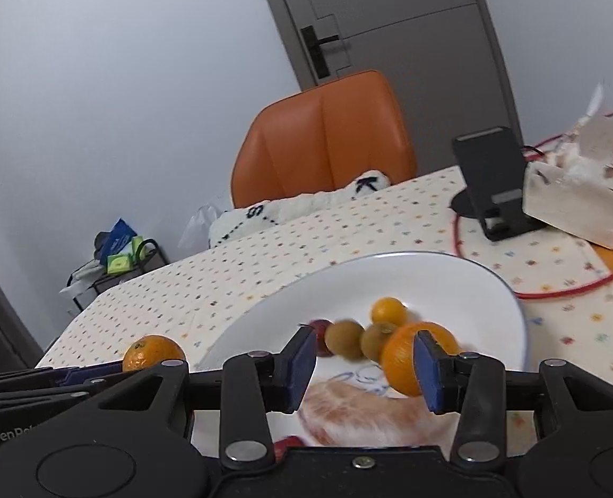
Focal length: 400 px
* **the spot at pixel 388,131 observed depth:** 0.69 meters.
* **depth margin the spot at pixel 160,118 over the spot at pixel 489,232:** 1.43 meters.
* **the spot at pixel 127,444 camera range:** 0.06 meters.
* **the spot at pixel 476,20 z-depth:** 1.37 meters.
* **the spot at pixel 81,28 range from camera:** 1.55 meters.
